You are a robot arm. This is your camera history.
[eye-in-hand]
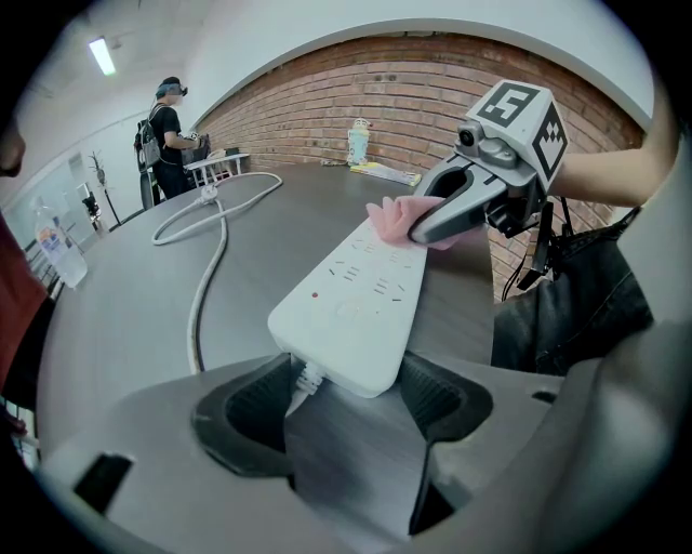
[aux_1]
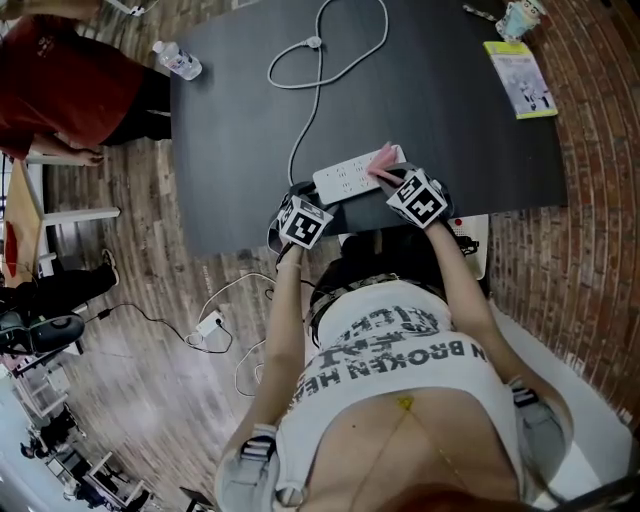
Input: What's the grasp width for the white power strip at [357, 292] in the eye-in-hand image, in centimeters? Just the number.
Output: 8.3
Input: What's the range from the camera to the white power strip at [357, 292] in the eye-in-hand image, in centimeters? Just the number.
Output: 11.6
